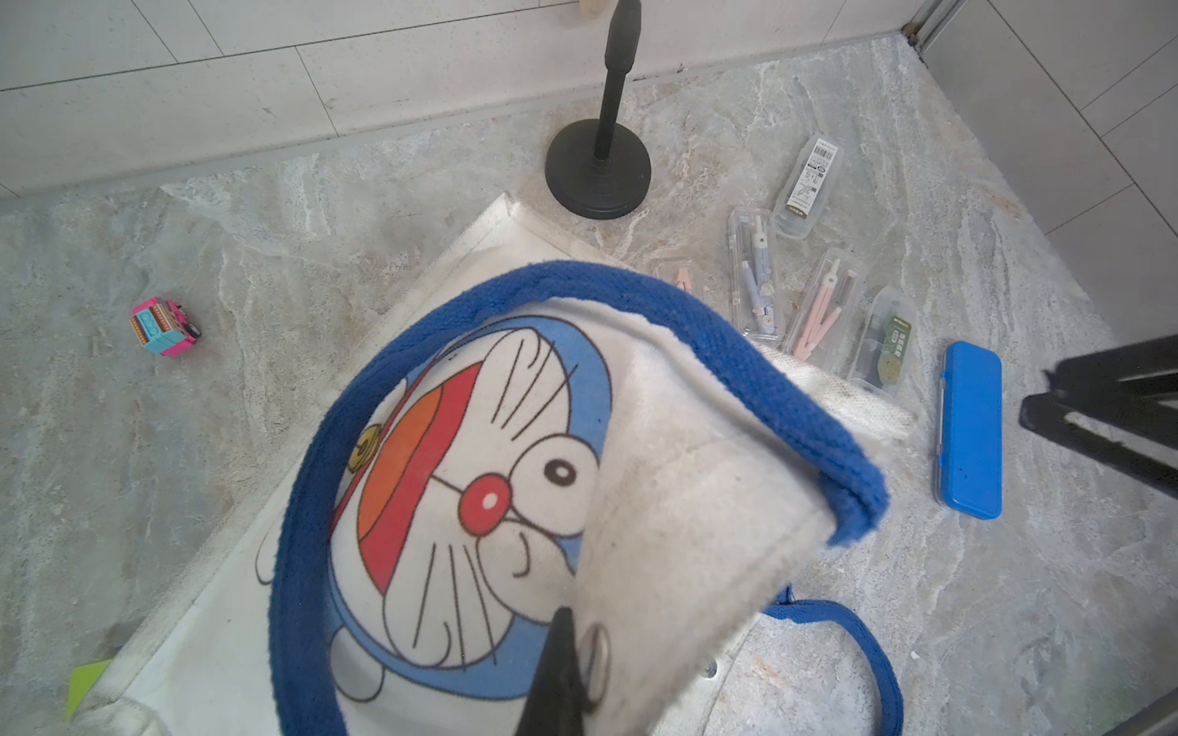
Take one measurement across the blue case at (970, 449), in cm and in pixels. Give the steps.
Real size ~ 15.6 cm
Edge pixels: (970, 344), (970, 514)
Apparent size = 514 - 344 = 170 px
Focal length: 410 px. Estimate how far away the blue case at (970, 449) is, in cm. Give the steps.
Distance from the camera = focal length * real size / apparent size = 410 * 15.6 / 170 = 37.6 cm
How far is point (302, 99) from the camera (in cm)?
40.6
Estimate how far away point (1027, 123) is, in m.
0.492
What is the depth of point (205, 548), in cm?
31.0
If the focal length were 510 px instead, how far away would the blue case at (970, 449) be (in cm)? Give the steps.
Distance from the camera = focal length * real size / apparent size = 510 * 15.6 / 170 = 46.8 cm
